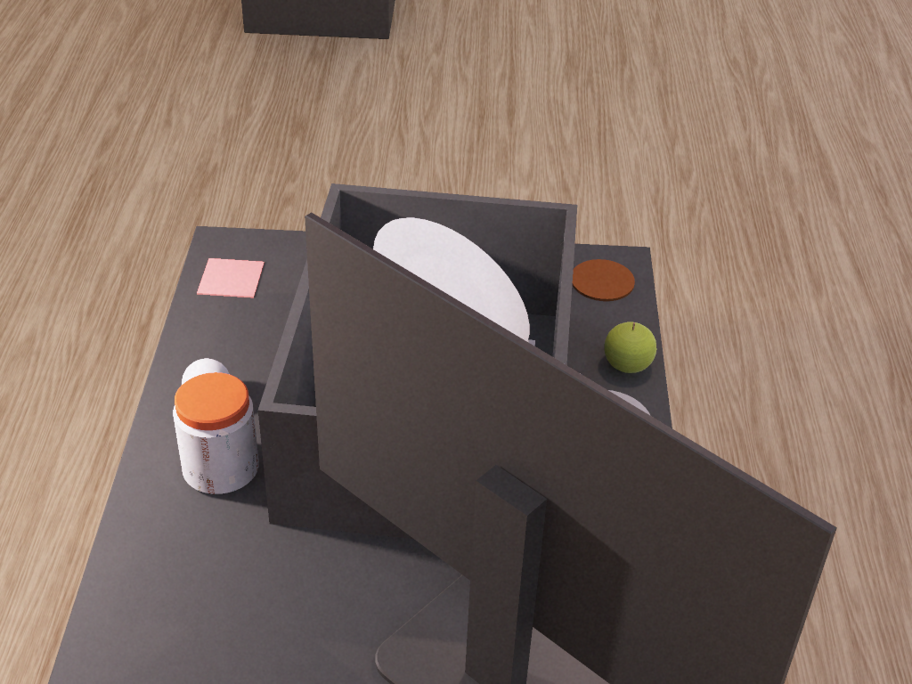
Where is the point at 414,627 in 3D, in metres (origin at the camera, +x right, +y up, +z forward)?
(-0.041, -0.282, 1.274)

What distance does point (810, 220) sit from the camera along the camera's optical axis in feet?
10.561

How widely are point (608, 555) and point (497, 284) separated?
53.9 cm

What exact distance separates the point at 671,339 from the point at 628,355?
134.6 centimetres

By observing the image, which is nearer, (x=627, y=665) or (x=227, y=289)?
(x=627, y=665)

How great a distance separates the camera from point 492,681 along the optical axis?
1.206m

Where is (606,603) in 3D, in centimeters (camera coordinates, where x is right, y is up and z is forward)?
(12.4, -21.6, 106.2)

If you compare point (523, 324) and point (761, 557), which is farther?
point (523, 324)

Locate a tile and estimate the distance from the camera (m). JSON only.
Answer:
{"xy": [231, 278], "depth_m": 1.693}

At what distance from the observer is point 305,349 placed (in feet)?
4.701

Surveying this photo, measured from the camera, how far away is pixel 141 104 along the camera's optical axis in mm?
3542

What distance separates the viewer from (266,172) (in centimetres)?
331.1

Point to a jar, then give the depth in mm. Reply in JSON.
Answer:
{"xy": [215, 433], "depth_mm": 1347}

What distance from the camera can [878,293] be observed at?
9.860 ft

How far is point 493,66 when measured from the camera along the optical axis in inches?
147.98

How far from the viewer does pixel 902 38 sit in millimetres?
3960

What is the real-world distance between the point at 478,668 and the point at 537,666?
6.5cm

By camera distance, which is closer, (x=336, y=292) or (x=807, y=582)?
(x=807, y=582)

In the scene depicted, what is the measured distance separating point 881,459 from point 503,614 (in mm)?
1679
